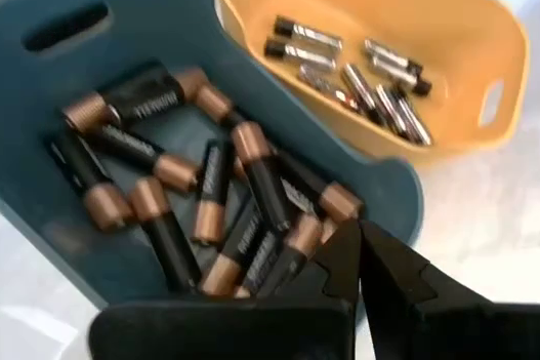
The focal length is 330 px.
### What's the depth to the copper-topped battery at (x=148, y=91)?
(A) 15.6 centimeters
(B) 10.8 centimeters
(A) 15.6 centimeters

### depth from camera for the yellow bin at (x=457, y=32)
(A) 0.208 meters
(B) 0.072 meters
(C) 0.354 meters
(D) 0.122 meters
(A) 0.208 meters

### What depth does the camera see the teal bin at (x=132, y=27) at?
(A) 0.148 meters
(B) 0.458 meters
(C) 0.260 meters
(A) 0.148 meters

